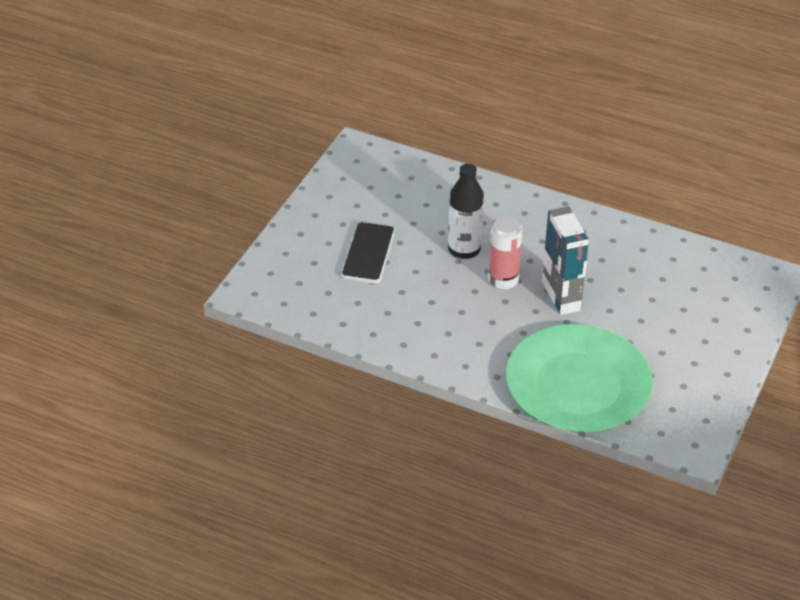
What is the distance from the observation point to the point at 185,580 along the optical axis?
3.273 m

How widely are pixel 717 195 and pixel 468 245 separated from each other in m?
1.281

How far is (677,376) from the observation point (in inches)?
111.27

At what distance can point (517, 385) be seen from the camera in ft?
9.144

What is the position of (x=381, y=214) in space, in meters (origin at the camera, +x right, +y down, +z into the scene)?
(-0.034, -0.157, 3.112)

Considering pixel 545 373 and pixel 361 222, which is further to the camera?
pixel 361 222

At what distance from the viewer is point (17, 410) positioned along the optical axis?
3584 mm

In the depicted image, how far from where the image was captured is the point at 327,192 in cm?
315.5

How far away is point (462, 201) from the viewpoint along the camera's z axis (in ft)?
9.634

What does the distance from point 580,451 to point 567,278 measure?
29.17 inches

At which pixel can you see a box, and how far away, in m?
[564, 260], 2.844 m

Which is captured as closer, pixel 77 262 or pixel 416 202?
pixel 416 202

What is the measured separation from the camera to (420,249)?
3.045m

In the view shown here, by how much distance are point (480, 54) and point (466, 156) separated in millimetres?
428

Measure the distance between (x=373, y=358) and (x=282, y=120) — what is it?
1566 mm

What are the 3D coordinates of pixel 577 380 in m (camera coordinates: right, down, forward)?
(0.295, 0.134, 2.812)

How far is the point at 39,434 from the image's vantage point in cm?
353.7

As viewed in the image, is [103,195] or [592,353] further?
[103,195]

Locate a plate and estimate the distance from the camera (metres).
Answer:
[579,377], 2.817 metres
